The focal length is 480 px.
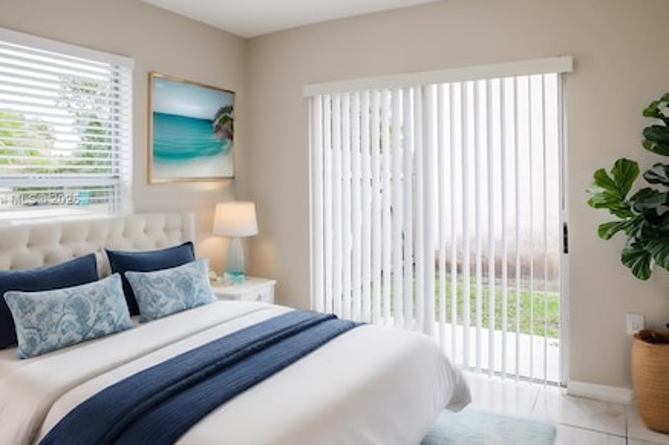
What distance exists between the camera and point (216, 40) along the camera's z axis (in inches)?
162

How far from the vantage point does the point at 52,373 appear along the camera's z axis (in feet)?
7.08

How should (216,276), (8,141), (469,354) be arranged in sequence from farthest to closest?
(216,276)
(469,354)
(8,141)

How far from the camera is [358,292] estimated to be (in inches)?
155

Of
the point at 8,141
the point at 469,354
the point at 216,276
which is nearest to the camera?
the point at 8,141

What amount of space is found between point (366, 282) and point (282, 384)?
1946 millimetres

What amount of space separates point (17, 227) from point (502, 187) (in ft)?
9.74

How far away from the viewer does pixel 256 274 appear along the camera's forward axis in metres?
4.49

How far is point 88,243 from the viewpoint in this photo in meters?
3.15

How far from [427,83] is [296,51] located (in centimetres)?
129

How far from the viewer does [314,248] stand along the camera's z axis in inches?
164

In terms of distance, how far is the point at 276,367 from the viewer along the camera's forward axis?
2.15m

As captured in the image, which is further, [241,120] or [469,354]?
[241,120]

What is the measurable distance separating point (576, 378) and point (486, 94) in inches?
78.9

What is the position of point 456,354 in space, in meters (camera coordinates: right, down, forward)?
(0.93, 0.98, 3.56)

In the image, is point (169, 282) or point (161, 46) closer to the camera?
point (169, 282)

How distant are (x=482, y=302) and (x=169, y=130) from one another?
2.69 metres

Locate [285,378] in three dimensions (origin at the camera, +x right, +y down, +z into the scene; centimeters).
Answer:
(-20, 66, 208)

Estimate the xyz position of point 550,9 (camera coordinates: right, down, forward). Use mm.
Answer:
(1422, -1401, 2970)

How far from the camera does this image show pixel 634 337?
2.71 m

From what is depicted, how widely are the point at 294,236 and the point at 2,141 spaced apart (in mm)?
2138

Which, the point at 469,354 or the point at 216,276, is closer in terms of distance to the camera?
the point at 469,354

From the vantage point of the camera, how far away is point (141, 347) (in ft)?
8.00
